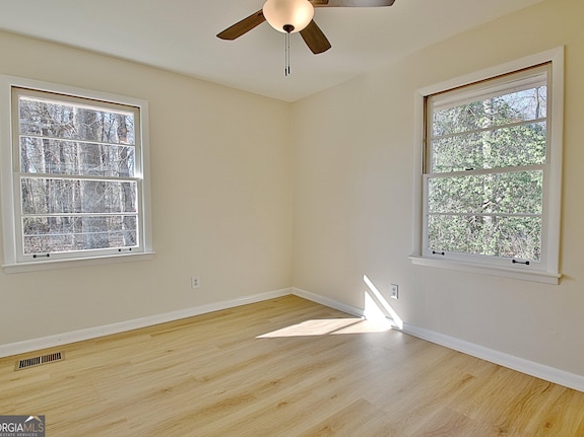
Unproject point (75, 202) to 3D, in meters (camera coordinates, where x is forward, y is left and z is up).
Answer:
(2.99, 1.96, 0.15)

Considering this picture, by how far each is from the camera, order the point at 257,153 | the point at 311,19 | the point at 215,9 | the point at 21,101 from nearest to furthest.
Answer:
the point at 311,19 < the point at 215,9 < the point at 21,101 < the point at 257,153

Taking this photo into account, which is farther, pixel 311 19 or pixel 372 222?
pixel 372 222

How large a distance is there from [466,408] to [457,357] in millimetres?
676

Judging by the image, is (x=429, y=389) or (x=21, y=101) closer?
(x=429, y=389)

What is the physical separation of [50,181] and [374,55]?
10.2ft

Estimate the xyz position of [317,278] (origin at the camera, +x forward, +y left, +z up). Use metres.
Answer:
(4.10, -0.33, -0.77)

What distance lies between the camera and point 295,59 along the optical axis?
3029mm

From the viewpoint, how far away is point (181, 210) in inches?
139

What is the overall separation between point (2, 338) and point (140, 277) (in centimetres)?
108

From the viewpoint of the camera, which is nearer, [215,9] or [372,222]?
[215,9]

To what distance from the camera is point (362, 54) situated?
2.93 meters

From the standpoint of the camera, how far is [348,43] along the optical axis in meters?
2.73

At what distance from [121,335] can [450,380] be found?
2874 mm

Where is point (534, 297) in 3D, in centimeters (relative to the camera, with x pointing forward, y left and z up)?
(222, -174, -57)

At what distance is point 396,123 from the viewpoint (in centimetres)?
307

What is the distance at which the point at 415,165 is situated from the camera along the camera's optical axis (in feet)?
9.60

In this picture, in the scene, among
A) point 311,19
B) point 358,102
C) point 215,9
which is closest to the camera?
point 311,19

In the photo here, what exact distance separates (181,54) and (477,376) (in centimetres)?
361

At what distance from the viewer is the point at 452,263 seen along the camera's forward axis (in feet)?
8.71

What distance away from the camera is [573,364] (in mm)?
2059

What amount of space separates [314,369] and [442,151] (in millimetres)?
2155

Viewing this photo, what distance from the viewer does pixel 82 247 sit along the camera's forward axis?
120 inches
